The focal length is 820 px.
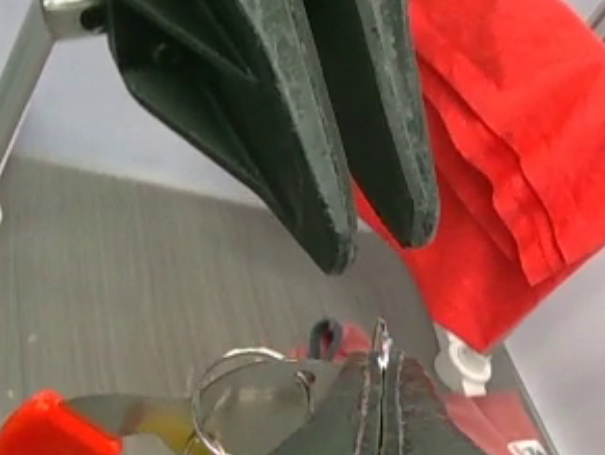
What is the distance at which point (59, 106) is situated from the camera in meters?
0.845

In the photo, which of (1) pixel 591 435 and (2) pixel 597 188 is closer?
(2) pixel 597 188

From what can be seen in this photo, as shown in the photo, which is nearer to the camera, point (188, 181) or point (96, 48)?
point (96, 48)

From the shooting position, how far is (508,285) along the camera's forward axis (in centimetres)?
65.7

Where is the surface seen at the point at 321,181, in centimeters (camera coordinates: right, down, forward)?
(0.4, -0.8, 14.8)

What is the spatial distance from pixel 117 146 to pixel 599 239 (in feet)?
1.693

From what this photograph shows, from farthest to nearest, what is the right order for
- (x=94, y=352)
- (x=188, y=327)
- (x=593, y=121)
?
(x=188, y=327) → (x=94, y=352) → (x=593, y=121)

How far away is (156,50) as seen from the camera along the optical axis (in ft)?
0.620

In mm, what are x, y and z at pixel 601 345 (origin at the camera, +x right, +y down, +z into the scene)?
(323, 128, 846)

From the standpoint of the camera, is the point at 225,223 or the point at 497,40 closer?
the point at 497,40

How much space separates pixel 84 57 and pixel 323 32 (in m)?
0.689

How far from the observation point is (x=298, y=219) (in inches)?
6.33

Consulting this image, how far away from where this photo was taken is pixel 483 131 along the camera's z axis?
60.4cm

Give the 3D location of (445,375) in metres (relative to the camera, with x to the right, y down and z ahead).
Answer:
(0.152, 0.156, 0.843)

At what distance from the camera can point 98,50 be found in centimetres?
81.0

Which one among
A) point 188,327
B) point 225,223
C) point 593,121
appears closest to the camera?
point 593,121

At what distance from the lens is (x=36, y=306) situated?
0.679 m

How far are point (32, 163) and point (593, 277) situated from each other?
23.25 inches

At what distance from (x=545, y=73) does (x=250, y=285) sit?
0.369 metres

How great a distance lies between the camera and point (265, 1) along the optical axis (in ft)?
0.483

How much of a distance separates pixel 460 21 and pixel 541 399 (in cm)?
48.6

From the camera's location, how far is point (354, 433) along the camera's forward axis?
0.333 feet

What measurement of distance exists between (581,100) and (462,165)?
10.8 cm
